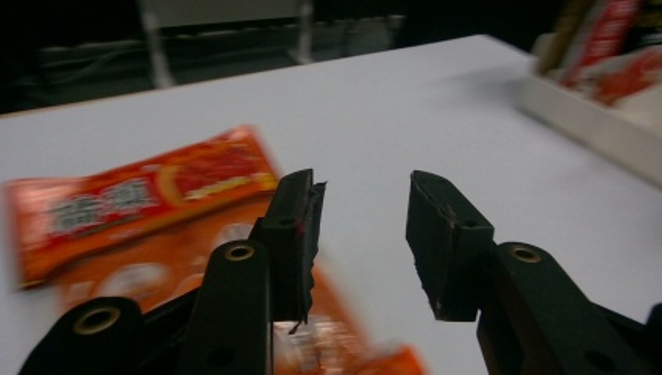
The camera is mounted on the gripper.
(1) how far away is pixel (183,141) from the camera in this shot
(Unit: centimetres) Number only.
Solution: 33.1
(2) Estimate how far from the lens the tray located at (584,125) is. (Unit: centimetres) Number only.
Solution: 40.0
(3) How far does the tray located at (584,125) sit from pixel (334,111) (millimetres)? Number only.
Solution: 298
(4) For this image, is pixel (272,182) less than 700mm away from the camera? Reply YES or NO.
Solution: YES
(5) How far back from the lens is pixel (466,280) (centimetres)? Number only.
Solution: 7.5
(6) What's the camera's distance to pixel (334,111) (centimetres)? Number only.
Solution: 40.6
